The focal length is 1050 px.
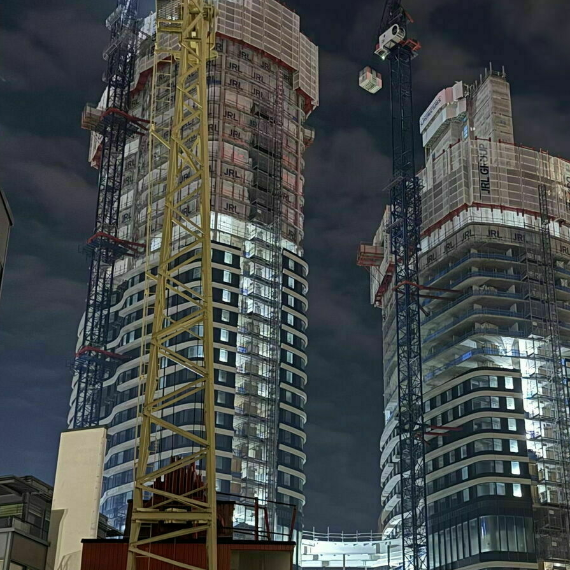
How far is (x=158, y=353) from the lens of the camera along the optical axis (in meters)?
46.3

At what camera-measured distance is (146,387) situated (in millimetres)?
45220

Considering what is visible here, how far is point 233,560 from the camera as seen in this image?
38869mm

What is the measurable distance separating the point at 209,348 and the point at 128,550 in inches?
439

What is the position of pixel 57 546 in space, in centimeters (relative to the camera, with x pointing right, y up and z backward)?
(-1202, -1382, -5570)

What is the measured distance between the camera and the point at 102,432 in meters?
65.0

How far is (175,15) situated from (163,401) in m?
32.7

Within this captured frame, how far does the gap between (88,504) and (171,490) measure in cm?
1940

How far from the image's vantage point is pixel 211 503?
127ft

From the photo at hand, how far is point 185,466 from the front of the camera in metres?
43.7

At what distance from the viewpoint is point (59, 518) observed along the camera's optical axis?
2099 inches

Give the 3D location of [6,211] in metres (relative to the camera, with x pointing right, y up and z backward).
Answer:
(-8.20, 2.14, -31.98)

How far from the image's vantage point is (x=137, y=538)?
1580 inches

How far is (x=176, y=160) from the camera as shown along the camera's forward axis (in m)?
52.7

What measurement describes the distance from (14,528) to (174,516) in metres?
15.1

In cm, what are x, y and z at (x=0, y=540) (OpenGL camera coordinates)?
(-1355, -1224, -5061)

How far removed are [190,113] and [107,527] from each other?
848 inches

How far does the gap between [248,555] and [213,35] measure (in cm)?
3075
